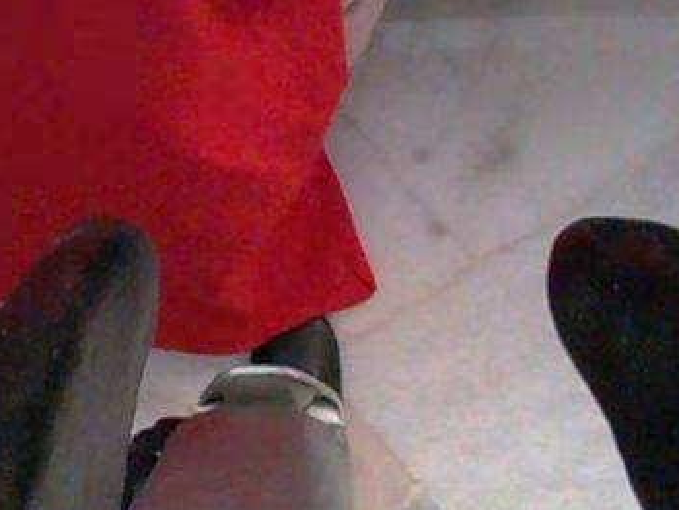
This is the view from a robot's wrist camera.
**camera to the marble floor seen at 553,139 distance pls
1: 207.8 cm
2: 112.4 cm
3: 384.2 cm
4: 60.8 cm**
4: 60.8 cm

**Which one is more distant from the lens: point 125,160 or point 86,329?
1: point 86,329
2: point 125,160**
2: point 125,160

**Which is the more distant of point 222,176 and point 378,479?
1: point 222,176
2: point 378,479**
2: point 378,479

**Tell me how far it is between the marble floor seen at 553,139 and point 378,479.
1: 20.1 cm
2: 9.6 cm
3: 29.2 cm
4: 13.9 cm**
3: 29.2 cm

**What's the depth to point 393,491?
1: 104.7 cm
2: 61.2 cm**
2: 61.2 cm

**Using depth, how far is point 458,39 from point 86,329?
1: 57.8 cm
2: 155.5 cm
3: 94.8 cm**
1: 57.8 cm

**Point 458,39 — depth?
1: 60.9 cm
2: 104.3 cm
3: 35.6 cm
4: 20.8 cm**
1: 60.9 cm

**Please tell me the depth of point 395,51 as seen from the camera.
1: 42.3 cm
2: 61.1 cm
3: 127.2 cm
4: 88.2 cm**
2: 61.1 cm

